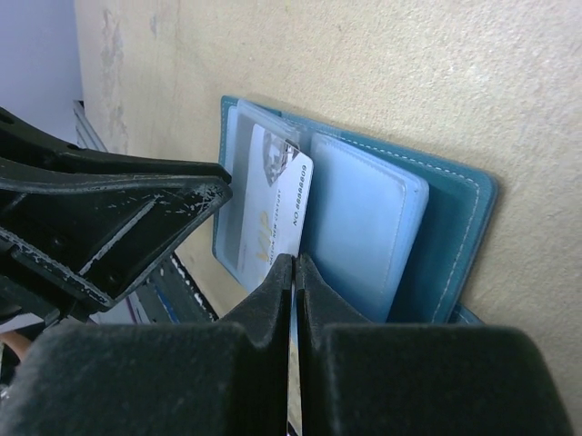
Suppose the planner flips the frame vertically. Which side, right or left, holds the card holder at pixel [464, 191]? right
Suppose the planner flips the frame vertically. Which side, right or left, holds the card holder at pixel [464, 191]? right
